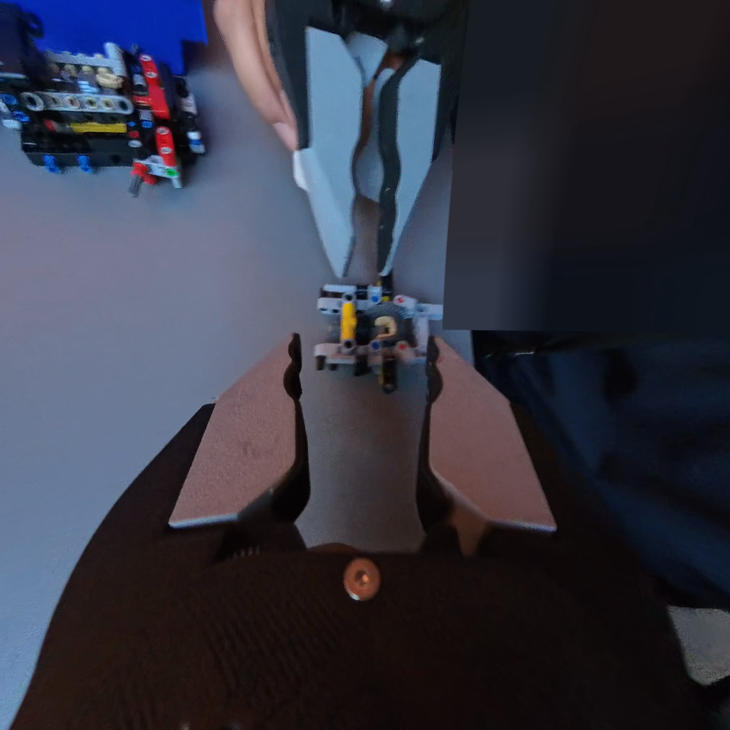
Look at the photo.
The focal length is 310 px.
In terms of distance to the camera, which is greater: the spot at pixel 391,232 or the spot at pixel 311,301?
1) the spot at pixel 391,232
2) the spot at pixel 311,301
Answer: 2
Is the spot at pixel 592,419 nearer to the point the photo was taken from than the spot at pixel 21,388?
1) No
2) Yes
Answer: 1
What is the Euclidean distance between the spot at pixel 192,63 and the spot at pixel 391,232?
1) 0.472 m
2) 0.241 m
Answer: 2
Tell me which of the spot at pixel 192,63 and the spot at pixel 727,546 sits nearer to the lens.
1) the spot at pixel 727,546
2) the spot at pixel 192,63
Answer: 1
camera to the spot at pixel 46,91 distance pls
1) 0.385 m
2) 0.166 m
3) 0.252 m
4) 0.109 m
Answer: 2
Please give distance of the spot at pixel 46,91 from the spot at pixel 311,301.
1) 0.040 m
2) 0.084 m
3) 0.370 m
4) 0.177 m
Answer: 4
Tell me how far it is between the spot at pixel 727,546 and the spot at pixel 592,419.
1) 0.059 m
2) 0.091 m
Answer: 2
